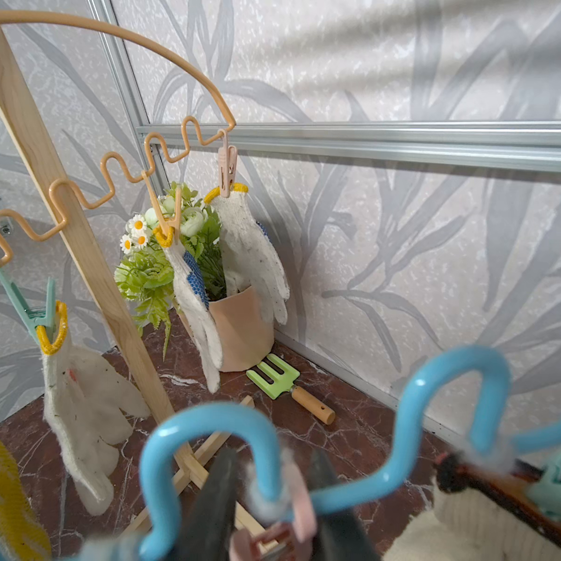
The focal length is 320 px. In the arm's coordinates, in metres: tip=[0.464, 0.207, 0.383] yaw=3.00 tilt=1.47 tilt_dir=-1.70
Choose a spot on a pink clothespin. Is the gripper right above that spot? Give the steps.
Pink clothespin: at (296, 532)
Where the gripper would land: (271, 462)
Gap right in the image ≈ 0.007 m
Gap up in the image ≈ -0.022 m
Image right, in the arm's axes = (cos(yaw), sin(yaw)) = (cos(3.00), sin(3.00)) = (-0.990, 0.141)
Image up, in the arm's axes = (-sin(yaw), cos(yaw)) = (-0.141, -0.990)
Move = gap right · image right + gap up · image up = 0.007 · (-0.990, 0.141) + (-0.022) · (-0.141, -0.990) = (-0.004, 0.023) m
Target = tip + move = (0.464, 0.207) + (-0.004, 0.023) = (0.460, 0.230) m
Length of the move = √((-0.004)² + 0.023²) = 0.023 m
Lined up (within 0.02 m)? 0.023 ≥ 0.02, so no
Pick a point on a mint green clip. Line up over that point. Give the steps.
Mint green clip: at (34, 316)
Where the gripper would land: (271, 462)
Gap right in the image ≈ -0.206 m
Gap up in the image ≈ 0.154 m
Image right, in the arm's axes = (cos(yaw), sin(yaw)) = (cos(3.00), sin(3.00)) = (-0.990, 0.141)
Image up, in the arm's axes = (-sin(yaw), cos(yaw)) = (-0.141, -0.990)
Move = gap right · image right + gap up · image up = -0.206 · (-0.990, 0.141) + 0.154 · (-0.141, -0.990) = (0.182, -0.182) m
Target = tip + move = (0.464, 0.207) + (0.182, -0.182) = (0.646, 0.025) m
Length of the move = √(0.182² + (-0.182)²) = 0.257 m
Already lined up (within 0.02 m)? 0.257 ≥ 0.02, so no
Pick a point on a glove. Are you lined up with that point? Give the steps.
Glove: at (253, 267)
Where the gripper would land: (271, 462)
Gap right in the image ≈ -0.049 m
Gap up in the image ≈ 0.356 m
Image right, in the arm's axes = (cos(yaw), sin(yaw)) = (cos(3.00), sin(3.00)) = (-0.990, 0.141)
Image up, in the arm's axes = (-sin(yaw), cos(yaw)) = (-0.141, -0.990)
Move = gap right · image right + gap up · image up = -0.049 · (-0.990, 0.141) + 0.356 · (-0.141, -0.990) = (-0.002, -0.359) m
Target = tip + move = (0.464, 0.207) + (-0.002, -0.359) = (0.462, -0.152) m
Length of the move = √((-0.002)² + (-0.359)²) = 0.359 m
Lined up (within 0.02 m)? 0.359 ≥ 0.02, so no
